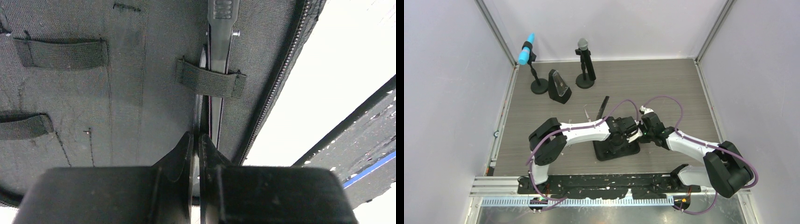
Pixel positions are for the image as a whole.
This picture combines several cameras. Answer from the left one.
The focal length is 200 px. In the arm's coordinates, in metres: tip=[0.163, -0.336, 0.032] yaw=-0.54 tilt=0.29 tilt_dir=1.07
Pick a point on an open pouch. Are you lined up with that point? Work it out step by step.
Open pouch: at (140, 93)
Where the gripper would land: (194, 129)
Error right in the image ≈ -0.035 m
Error up in the image ≈ 0.033 m
Image right, in the arm's axes = (cos(yaw), sin(yaw)) = (cos(-0.54), sin(-0.54)) = (0.858, -0.514)
Image up, in the arm's axes = (-sin(yaw), cos(yaw)) = (0.514, 0.858)
Move = error right × image right + error up × image up = -0.035 × (0.858, -0.514) + 0.033 × (0.514, 0.858) = (-0.013, 0.046) m
Target = tip + move = (0.163, -0.336) + (-0.013, 0.046) = (0.150, -0.290) m
Length of the move = √((-0.013)² + 0.046²) = 0.048 m
Lined up (within 0.02 m)? 0.048 ≥ 0.02, so no
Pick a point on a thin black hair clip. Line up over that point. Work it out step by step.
Thin black hair clip: at (220, 41)
Where the gripper would land: (194, 129)
Error right in the image ≈ 0.016 m
Error up in the image ≈ 0.068 m
Image right, in the arm's axes = (cos(yaw), sin(yaw)) = (cos(-0.54), sin(-0.54)) = (0.858, -0.514)
Image up, in the arm's axes = (-sin(yaw), cos(yaw)) = (0.514, 0.858)
Move = error right × image right + error up × image up = 0.016 × (0.858, -0.514) + 0.068 × (0.514, 0.858) = (0.049, 0.050) m
Target = tip + move = (0.163, -0.336) + (0.049, 0.050) = (0.212, -0.286) m
Length of the move = √(0.049² + 0.050²) = 0.070 m
Already lined up (within 0.02 m)? 0.070 ≥ 0.02, so no
